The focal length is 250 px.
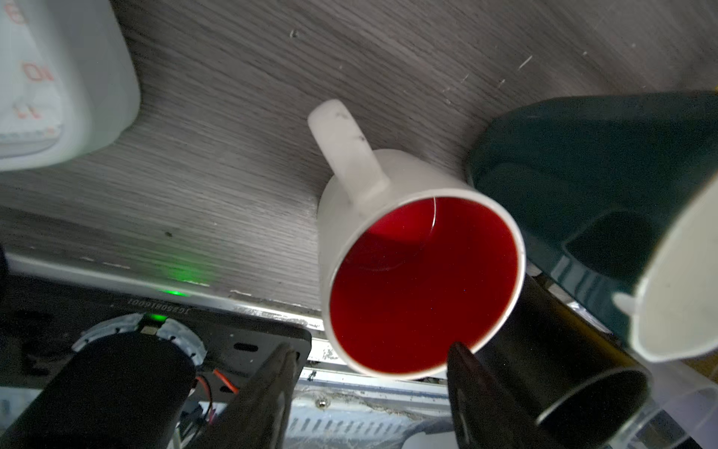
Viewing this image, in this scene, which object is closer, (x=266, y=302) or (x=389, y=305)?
(x=389, y=305)

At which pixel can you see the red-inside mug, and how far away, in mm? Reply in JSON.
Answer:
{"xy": [423, 287], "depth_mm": 153}

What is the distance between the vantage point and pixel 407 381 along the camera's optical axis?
24.1cm

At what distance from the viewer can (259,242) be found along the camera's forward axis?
160 mm

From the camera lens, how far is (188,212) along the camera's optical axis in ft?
0.473

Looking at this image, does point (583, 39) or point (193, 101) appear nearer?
point (193, 101)

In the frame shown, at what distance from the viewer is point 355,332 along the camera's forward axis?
11.6cm

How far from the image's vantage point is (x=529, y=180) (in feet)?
0.367

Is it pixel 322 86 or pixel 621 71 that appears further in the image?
pixel 621 71

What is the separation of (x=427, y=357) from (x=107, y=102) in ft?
0.558

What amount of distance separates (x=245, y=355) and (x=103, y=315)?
0.285 feet

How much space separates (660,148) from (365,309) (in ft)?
0.417

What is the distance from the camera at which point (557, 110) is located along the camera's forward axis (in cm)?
11.5

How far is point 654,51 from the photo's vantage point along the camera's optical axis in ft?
0.551

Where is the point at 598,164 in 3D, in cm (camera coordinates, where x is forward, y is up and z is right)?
(8.6, 1.6, 7.9)

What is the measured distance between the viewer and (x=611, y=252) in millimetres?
77

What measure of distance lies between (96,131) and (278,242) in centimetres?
9.4

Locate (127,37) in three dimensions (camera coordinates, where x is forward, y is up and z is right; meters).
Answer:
(0.112, 0.074, -0.108)
